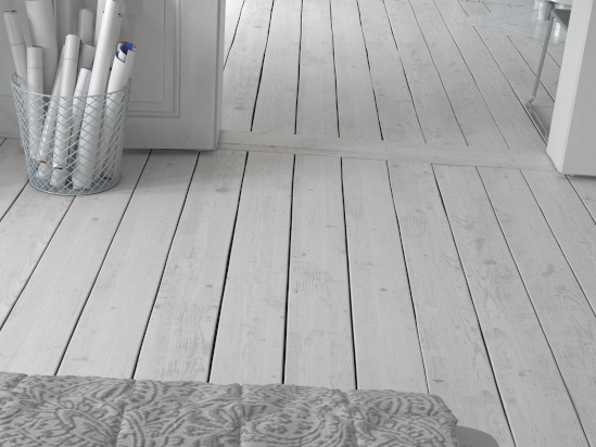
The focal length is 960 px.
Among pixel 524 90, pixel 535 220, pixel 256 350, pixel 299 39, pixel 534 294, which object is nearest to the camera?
pixel 256 350

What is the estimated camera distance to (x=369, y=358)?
242 centimetres

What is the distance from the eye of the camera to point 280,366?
2.37 m

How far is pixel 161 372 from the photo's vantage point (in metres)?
2.32

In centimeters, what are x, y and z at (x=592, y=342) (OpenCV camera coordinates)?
(79, 32, 254)

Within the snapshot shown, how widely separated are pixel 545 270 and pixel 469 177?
72cm

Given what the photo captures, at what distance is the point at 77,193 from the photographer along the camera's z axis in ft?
10.5

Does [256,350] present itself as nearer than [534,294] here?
Yes

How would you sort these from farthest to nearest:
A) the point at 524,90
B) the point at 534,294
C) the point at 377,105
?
1. the point at 524,90
2. the point at 377,105
3. the point at 534,294

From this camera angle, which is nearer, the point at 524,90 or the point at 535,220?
the point at 535,220

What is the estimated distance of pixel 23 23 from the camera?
3265 millimetres

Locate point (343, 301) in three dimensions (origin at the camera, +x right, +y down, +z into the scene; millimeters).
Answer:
(127, 214, 2674)

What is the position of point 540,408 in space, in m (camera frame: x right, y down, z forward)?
(0.57, 0.44, 2.26)

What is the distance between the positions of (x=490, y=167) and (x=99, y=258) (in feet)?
5.16

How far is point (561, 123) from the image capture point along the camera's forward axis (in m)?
3.63

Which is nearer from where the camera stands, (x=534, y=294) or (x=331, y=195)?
(x=534, y=294)

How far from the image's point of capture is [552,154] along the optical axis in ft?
12.3

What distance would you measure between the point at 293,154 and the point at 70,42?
3.02 ft

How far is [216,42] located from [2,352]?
1444 mm

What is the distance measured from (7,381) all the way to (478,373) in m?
1.39

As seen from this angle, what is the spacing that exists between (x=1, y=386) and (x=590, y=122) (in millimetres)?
2715

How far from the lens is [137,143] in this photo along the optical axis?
3506 millimetres

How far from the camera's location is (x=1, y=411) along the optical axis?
1188 mm
